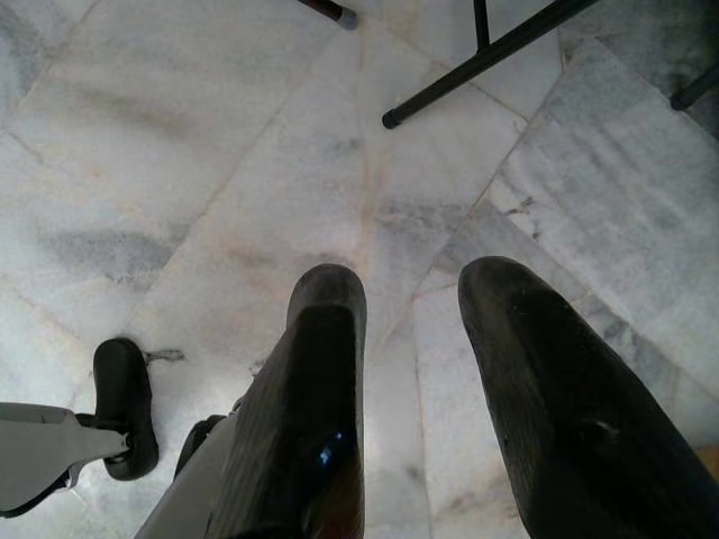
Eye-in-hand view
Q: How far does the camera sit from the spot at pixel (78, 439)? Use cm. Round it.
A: 48 centimetres.
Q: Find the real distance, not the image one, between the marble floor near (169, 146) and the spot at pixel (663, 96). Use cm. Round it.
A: 73 centimetres.
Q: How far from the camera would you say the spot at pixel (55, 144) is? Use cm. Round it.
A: 66 centimetres.
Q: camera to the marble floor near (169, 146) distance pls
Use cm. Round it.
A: 66 centimetres.
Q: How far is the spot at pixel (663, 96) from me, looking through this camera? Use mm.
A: 677 millimetres.
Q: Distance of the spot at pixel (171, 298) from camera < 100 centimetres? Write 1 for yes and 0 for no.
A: 1
